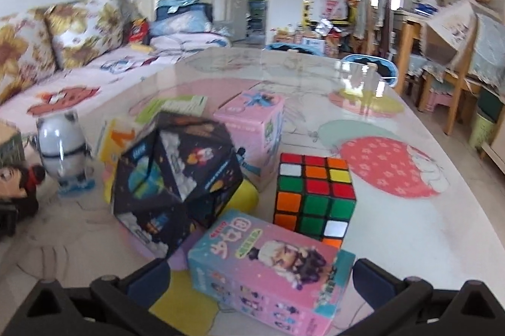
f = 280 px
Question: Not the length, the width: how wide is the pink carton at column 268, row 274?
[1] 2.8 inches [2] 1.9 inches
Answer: 2

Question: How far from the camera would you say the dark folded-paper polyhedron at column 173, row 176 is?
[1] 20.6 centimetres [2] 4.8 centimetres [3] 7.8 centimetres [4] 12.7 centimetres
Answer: 4

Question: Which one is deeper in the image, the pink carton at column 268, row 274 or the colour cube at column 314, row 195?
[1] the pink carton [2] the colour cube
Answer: 2

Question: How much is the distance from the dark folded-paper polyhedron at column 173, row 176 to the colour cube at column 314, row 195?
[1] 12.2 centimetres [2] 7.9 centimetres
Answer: 2

